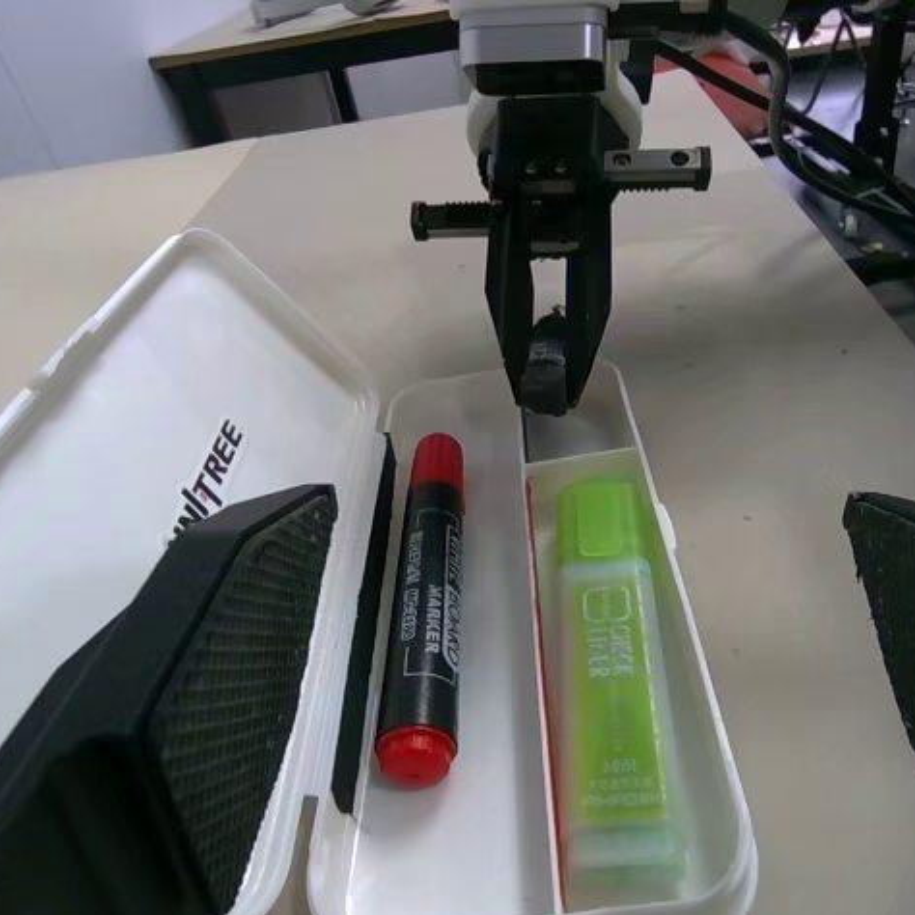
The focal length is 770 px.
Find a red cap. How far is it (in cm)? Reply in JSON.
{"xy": [415, 753], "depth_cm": 16.9}
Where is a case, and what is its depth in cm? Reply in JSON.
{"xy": [51, 520], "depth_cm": 15.4}
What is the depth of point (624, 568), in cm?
20.2
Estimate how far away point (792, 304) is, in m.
0.330
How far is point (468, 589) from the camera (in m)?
0.224
